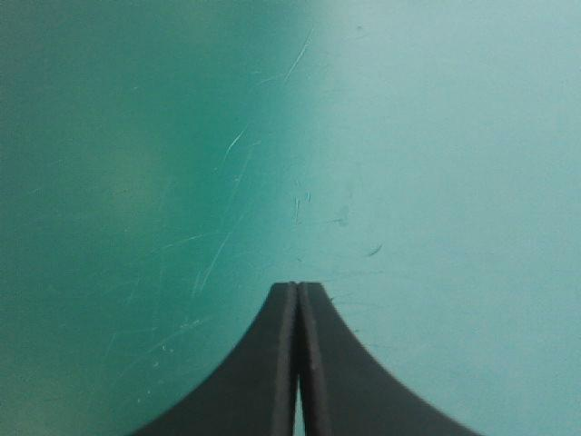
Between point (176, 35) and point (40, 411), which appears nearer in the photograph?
point (40, 411)

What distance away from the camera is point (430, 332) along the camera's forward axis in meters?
0.19

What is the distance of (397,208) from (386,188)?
13mm

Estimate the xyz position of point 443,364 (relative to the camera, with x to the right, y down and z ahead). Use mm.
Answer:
(63, 69, 185)

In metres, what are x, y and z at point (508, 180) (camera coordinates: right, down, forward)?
(0.109, -0.008, 0.224)

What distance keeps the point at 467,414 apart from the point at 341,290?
0.07m

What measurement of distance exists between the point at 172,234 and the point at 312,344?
16.1cm

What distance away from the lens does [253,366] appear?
0.259 feet

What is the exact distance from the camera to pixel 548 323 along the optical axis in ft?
0.62

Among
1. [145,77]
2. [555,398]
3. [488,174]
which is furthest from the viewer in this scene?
[145,77]

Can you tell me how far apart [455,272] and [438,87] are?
0.11m

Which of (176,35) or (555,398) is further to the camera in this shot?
(176,35)

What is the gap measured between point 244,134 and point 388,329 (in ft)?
0.44

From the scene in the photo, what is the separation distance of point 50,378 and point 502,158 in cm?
24.1

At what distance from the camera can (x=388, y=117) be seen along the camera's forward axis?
0.832 feet

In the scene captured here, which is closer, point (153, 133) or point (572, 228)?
point (572, 228)

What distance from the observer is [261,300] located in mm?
209

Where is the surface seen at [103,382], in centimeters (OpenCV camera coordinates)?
(-8.2, 8.2, 20.1)

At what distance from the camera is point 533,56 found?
0.26m

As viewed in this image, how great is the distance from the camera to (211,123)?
269 millimetres

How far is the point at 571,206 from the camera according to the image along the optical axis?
212 millimetres

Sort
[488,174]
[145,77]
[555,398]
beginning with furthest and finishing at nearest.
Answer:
1. [145,77]
2. [488,174]
3. [555,398]

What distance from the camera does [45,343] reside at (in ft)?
0.70
